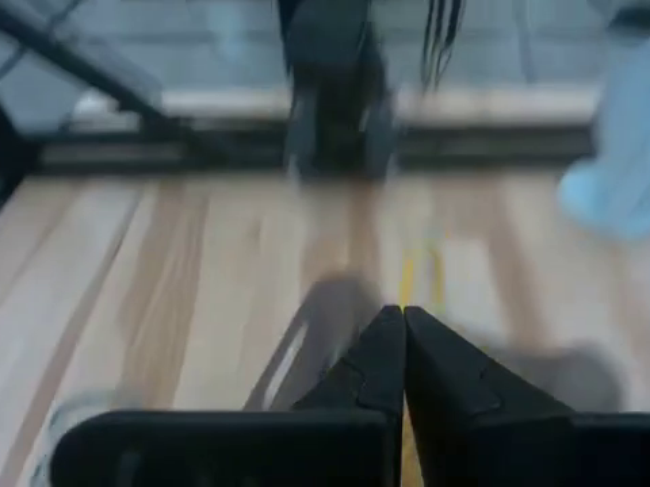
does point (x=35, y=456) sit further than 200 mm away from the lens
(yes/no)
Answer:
yes
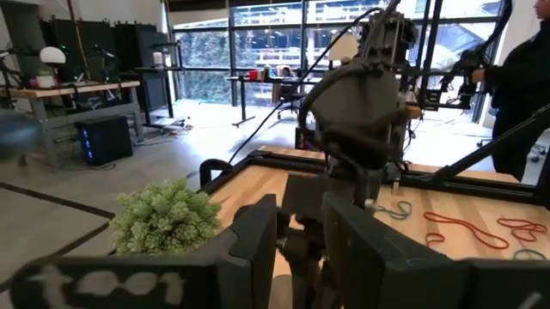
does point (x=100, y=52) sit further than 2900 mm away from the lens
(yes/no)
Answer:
yes
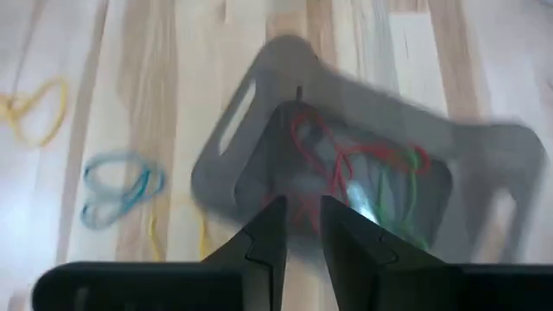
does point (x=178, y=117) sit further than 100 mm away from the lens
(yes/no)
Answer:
yes
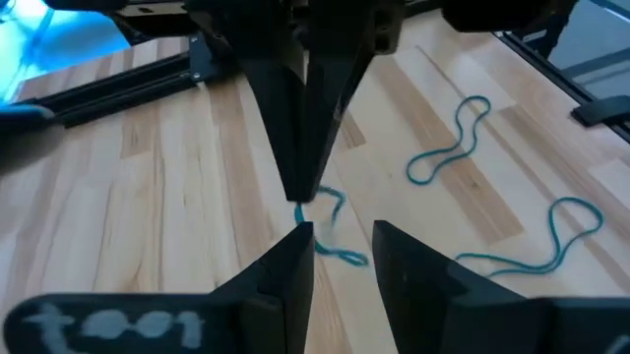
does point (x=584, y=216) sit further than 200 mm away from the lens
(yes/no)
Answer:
yes
